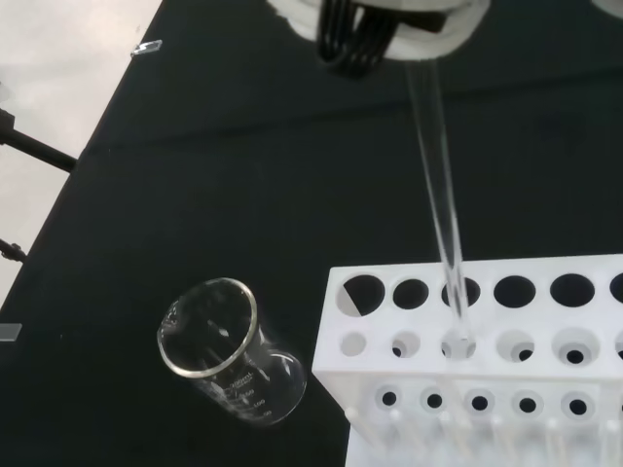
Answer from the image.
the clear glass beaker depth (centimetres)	42
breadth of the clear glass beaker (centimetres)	6
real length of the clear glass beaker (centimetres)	11
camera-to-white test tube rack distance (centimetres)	30
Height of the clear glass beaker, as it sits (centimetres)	10
